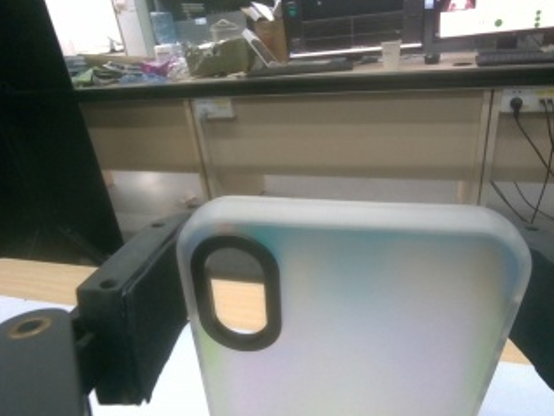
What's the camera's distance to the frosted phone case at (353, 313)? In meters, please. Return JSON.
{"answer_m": 0.078}
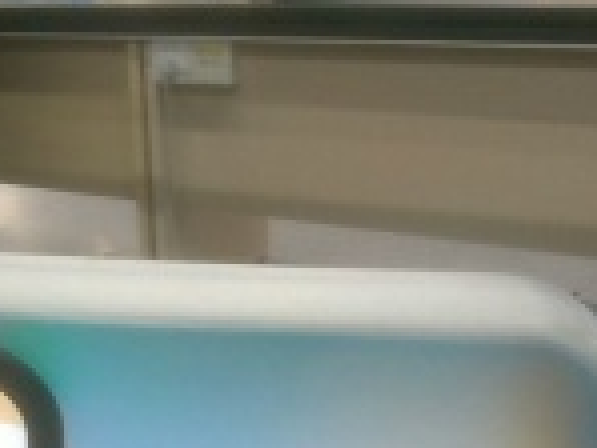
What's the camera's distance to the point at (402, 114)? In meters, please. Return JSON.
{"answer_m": 1.630}
